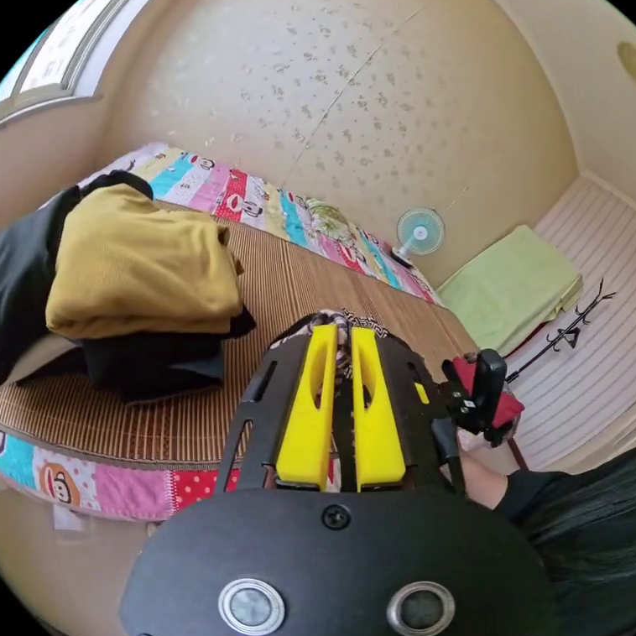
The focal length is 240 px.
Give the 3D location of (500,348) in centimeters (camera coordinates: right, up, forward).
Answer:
(166.3, -26.6, 174.2)

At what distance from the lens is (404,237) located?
5.268 feet

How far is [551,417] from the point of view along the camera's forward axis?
57.38 inches

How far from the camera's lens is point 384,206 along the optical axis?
1.623 metres

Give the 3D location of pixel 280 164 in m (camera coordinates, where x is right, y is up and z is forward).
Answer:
(-0.257, 0.959, 1.318)

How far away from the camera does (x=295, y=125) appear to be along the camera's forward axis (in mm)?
1155

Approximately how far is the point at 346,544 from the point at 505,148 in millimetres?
2446

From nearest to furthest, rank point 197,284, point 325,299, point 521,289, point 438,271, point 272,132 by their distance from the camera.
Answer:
point 197,284, point 325,299, point 272,132, point 521,289, point 438,271

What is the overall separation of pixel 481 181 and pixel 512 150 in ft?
1.477

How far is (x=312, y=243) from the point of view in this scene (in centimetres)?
106.8

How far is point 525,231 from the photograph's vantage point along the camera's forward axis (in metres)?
1.730

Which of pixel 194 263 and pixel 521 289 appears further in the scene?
pixel 521 289

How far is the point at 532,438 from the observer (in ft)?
5.101

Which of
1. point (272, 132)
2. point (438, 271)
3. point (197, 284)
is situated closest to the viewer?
point (197, 284)

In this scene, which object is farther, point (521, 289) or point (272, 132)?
point (521, 289)

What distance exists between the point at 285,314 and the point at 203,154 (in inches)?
49.87

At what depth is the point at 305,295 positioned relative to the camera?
73.5 centimetres

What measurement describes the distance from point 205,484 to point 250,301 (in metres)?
0.419

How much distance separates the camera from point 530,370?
175.7cm

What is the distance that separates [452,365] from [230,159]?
5.380 feet

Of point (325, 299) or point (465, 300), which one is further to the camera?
point (465, 300)

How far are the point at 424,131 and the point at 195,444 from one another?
1975 mm

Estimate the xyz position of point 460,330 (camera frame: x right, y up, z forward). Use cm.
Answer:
(87.2, -6.8, 128.5)
